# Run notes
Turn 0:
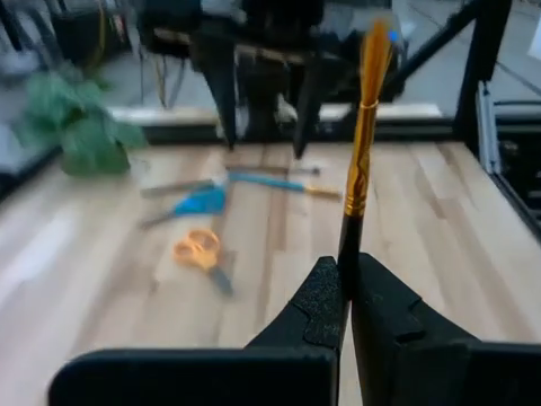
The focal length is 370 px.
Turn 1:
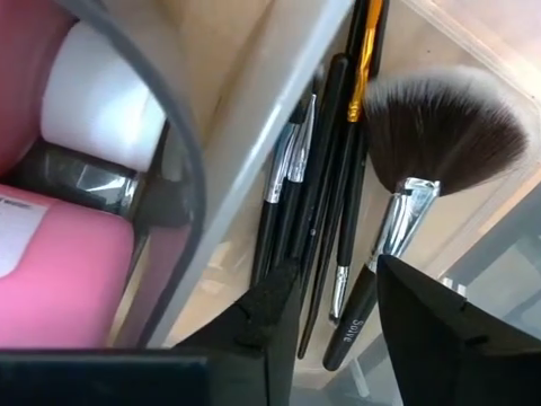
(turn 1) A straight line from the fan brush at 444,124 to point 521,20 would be 0.046 metres long.
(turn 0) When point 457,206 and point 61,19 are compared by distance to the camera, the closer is point 457,206.
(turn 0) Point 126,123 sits 0.588 metres from the camera.
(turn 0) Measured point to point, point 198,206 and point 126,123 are 0.195 metres apart.
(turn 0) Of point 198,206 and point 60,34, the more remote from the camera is point 60,34.
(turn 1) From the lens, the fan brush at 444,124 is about 0.111 metres away.
